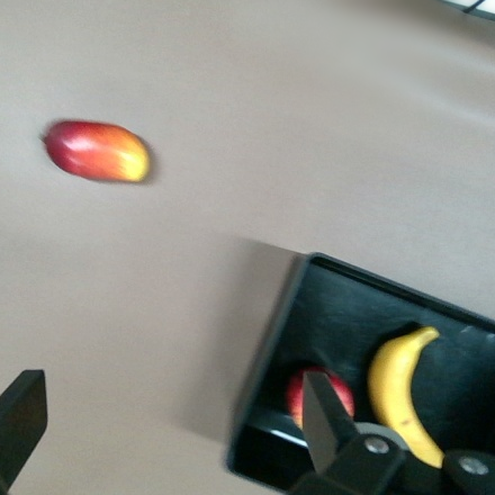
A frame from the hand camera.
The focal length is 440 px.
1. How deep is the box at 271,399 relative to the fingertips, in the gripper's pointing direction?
14.1 inches.
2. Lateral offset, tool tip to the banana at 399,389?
9.1 inches right.
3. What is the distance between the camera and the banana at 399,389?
19.1 inches.
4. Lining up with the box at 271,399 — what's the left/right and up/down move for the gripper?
3.8 inches right, then 7.1 inches down.
